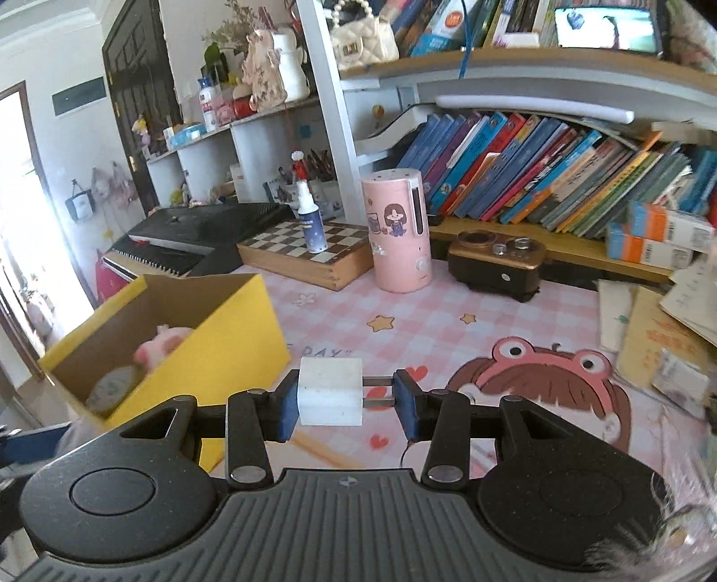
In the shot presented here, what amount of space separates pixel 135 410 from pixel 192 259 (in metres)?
0.588

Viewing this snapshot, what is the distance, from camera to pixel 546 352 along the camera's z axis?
310 millimetres

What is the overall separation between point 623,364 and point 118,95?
279.9 centimetres

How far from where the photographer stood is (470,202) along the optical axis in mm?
531

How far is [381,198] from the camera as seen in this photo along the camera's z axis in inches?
15.80

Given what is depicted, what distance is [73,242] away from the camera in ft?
5.987

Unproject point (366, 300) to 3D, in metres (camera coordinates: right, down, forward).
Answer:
(0.027, 0.003, 0.467)

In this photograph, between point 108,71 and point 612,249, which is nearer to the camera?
point 612,249

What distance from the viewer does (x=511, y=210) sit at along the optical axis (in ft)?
1.606

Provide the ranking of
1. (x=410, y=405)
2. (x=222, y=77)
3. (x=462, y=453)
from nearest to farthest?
(x=462, y=453), (x=410, y=405), (x=222, y=77)

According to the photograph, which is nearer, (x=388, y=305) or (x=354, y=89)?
(x=388, y=305)

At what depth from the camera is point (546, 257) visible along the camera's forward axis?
393mm

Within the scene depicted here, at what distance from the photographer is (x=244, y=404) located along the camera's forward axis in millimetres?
86

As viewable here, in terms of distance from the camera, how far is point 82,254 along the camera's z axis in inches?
74.90

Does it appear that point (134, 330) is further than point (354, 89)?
No

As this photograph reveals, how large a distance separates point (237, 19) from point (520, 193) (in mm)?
813

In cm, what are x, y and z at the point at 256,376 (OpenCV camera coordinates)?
(-9.3, 8.1, 33.0)

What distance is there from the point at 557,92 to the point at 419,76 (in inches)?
9.65

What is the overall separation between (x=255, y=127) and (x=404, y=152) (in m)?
0.476

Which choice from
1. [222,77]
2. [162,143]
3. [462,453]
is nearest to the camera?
[462,453]

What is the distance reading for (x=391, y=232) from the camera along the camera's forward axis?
420mm

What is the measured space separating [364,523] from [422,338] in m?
0.345

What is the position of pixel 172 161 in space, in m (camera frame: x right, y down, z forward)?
(-0.799, -0.627, 1.294)
